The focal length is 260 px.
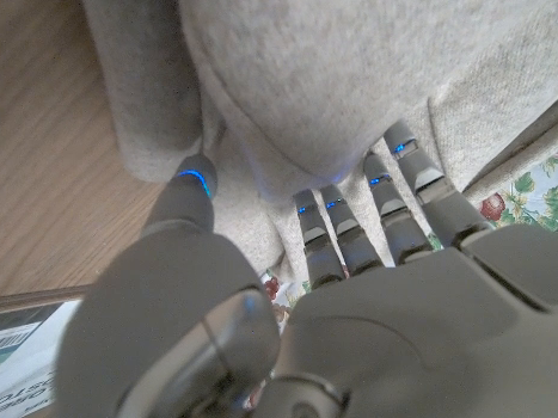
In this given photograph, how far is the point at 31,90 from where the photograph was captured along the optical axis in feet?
0.427

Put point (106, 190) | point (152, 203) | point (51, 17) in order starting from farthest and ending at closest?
1. point (152, 203)
2. point (106, 190)
3. point (51, 17)

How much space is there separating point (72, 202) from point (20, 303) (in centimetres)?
9.6

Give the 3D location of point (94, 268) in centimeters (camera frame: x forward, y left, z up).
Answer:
(25.0, 15.7, -4.8)

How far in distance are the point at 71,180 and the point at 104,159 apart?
22 mm

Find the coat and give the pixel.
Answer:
[409,65]

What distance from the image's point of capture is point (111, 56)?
12.0 cm

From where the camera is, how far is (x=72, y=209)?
0.189m

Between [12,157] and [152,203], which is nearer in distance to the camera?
[12,157]

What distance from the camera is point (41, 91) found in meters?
0.132

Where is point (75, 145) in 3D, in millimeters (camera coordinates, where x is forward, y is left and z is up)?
(158, 107, 31)

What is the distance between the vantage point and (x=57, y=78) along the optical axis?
0.431 feet

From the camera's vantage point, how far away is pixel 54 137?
0.150 meters

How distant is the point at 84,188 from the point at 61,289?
115 millimetres

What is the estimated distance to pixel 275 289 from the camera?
1.889 ft

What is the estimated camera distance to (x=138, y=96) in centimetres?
13.3

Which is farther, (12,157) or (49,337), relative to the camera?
(49,337)

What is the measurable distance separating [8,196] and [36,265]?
0.071m
